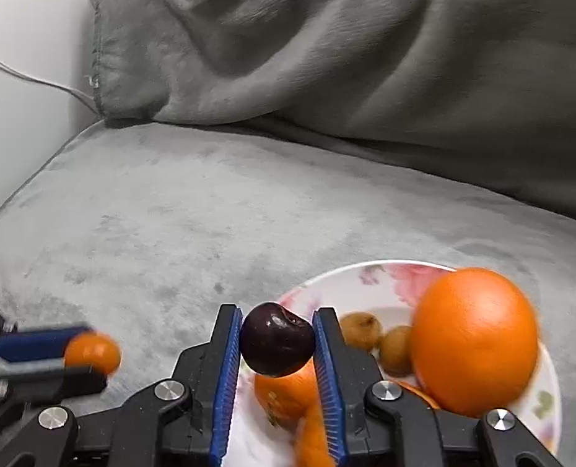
- Range to pixel (512, 135)? Tell me briefly.
- Roughly 24.3 centimeters from the viewpoint.
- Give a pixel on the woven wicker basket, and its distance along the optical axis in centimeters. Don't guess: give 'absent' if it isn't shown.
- absent
- Locate the dark cherry and estimate the distance from the camera (centimeters). Don't guess: give 'absent' if it isn't shown.
- (277, 339), 11.4 centimeters
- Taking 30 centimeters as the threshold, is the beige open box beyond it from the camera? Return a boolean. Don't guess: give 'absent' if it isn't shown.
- absent
